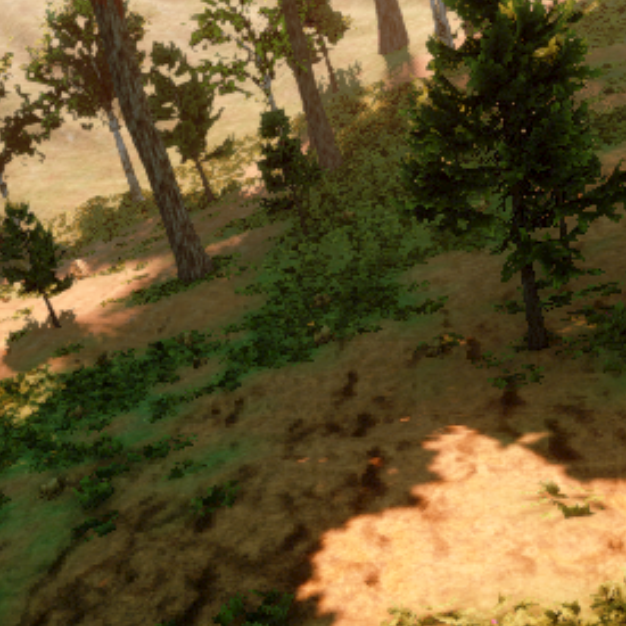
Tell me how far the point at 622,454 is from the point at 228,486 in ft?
15.0

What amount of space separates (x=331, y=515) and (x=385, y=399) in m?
4.21

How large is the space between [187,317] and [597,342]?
10.8 m

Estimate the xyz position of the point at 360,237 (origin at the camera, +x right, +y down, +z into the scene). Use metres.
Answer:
(1.19, -1.96, 22.29)

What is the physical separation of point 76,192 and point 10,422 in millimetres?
26458

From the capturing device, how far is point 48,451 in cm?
1319

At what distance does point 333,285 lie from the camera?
67.1 feet

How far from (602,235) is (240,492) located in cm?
1164

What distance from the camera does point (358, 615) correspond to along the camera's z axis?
20.7 feet

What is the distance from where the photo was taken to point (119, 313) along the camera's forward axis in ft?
68.8

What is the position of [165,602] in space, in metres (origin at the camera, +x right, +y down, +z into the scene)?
(-1.57, 3.11, 7.31)

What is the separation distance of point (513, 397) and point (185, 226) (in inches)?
523

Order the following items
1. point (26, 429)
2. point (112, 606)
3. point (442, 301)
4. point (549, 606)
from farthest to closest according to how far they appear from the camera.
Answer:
point (442, 301)
point (26, 429)
point (112, 606)
point (549, 606)

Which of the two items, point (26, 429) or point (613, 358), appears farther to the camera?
point (26, 429)

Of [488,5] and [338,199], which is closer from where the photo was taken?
[488,5]

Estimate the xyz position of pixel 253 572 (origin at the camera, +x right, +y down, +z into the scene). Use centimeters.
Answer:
(-62, 276, 741)

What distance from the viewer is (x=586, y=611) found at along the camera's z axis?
233 inches

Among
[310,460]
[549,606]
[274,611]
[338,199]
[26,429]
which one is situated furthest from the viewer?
[338,199]

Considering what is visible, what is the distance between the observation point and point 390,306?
56.7 feet

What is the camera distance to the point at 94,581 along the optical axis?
321 inches

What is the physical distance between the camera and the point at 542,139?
35.3 ft

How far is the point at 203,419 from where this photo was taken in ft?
43.6

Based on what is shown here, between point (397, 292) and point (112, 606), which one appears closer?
point (112, 606)
